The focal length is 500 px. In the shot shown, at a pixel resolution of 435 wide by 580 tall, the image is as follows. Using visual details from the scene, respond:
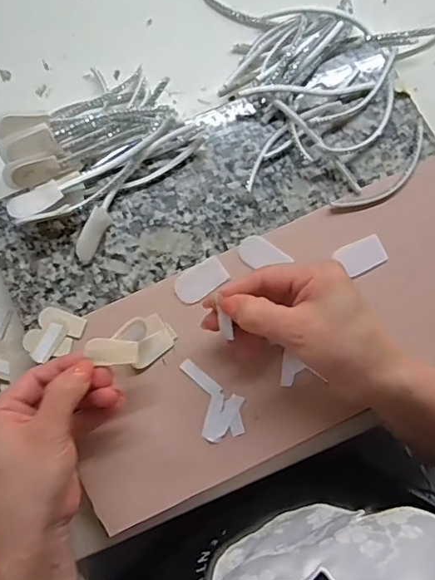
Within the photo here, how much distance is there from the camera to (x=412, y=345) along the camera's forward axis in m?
0.51

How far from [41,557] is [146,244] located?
23.2cm

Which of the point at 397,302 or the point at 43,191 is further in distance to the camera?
the point at 397,302

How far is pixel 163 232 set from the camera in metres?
0.41

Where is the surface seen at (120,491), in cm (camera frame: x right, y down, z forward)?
(-7.3, 14.8, 36.3)

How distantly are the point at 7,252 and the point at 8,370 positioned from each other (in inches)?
3.78

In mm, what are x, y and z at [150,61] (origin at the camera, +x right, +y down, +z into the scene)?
(-65, -218, 472)

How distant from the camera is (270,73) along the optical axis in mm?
424

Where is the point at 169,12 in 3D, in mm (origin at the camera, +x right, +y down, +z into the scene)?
(-48, -269, 480)

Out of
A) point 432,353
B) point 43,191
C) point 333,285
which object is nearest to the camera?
point 333,285

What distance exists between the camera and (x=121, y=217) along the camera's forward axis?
1.342 feet

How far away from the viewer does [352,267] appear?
0.42m

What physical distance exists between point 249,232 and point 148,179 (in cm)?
9.5

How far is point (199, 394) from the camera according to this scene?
0.38 meters

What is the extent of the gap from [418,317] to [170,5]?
0.39 meters

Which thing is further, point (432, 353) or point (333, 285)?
point (432, 353)

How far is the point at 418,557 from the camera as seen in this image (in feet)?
0.79

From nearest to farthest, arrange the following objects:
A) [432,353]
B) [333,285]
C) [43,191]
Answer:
1. [333,285]
2. [43,191]
3. [432,353]

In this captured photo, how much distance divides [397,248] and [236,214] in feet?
0.59

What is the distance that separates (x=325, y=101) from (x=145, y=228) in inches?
7.51

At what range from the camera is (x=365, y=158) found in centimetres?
43.3

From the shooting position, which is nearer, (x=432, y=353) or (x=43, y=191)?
(x=43, y=191)

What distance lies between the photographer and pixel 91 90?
45.4cm
